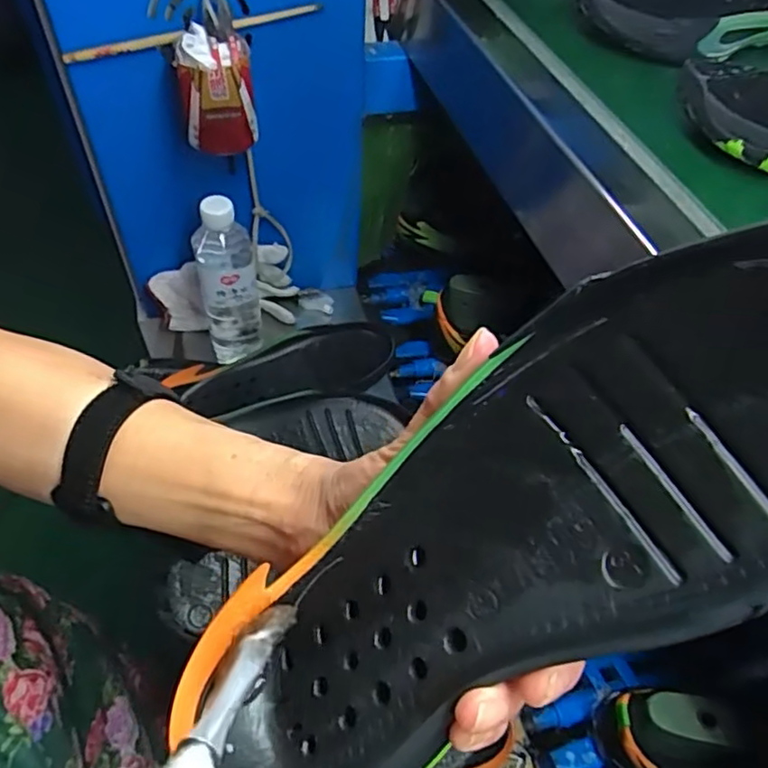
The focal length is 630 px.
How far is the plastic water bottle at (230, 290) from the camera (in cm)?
69.0
